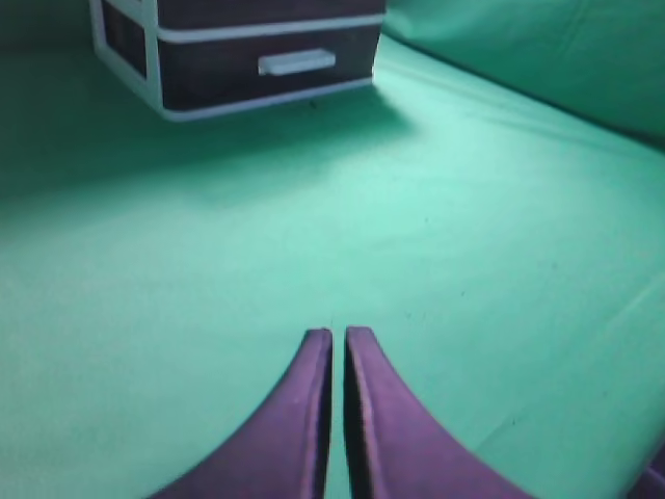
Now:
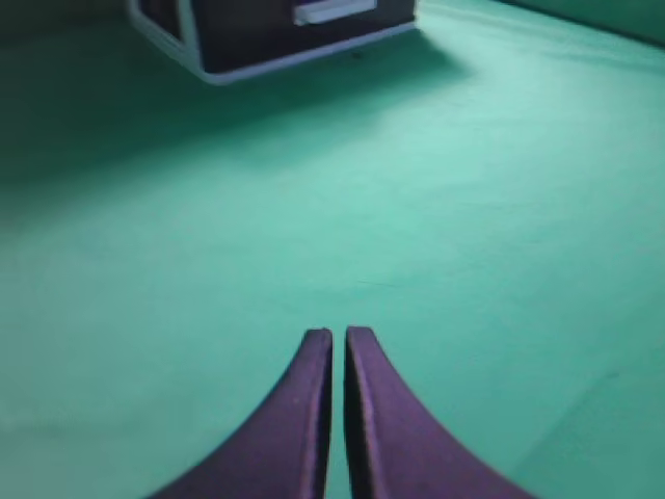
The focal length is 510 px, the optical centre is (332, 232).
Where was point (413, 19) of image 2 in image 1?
[370, 75]
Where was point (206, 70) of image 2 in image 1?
[166, 107]
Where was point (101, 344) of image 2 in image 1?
[39, 374]
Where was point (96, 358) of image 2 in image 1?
[33, 387]
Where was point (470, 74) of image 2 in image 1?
[416, 131]
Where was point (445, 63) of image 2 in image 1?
[394, 120]
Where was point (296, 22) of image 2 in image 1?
[260, 71]
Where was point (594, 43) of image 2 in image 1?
[530, 112]
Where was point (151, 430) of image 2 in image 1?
[83, 462]
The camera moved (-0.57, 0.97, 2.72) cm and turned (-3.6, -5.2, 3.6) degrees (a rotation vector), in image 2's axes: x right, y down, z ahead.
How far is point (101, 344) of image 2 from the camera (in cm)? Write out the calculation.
Same point in image 1: (39, 374)
Lens distortion: small
Without the rotation = (39, 374) rotated by (3.6, 5.2, -3.6) degrees = (109, 350)
Disparity in x = 109 − 101 = 8 px, too small to triangulate
Depth ≈ 31.5 cm
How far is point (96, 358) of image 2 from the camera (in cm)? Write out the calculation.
Same point in image 1: (33, 387)
Lens distortion: small
Without the rotation = (33, 387) rotated by (3.6, 5.2, -3.6) degrees = (105, 362)
Disparity in x = 105 − 96 = 9 px, too small to triangulate
Depth ≈ 30.8 cm
